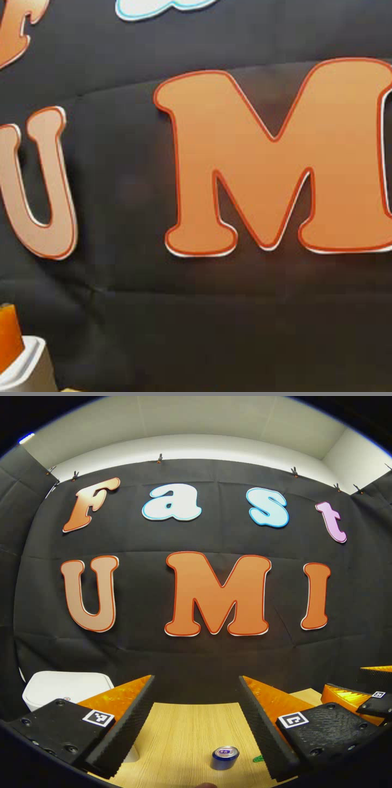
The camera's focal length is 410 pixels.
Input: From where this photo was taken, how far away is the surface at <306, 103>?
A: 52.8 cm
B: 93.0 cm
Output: A
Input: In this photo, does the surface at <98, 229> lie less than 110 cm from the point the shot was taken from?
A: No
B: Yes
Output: B
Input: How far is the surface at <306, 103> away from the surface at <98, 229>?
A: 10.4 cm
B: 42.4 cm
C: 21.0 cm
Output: B
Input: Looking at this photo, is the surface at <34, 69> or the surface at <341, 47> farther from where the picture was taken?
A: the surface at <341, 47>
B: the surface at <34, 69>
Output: B
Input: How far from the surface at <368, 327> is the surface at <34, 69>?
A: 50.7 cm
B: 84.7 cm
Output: B
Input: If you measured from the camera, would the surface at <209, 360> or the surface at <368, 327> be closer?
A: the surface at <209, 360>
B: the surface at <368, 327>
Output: B
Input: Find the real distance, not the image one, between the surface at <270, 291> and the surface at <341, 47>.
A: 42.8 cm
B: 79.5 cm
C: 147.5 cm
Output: A
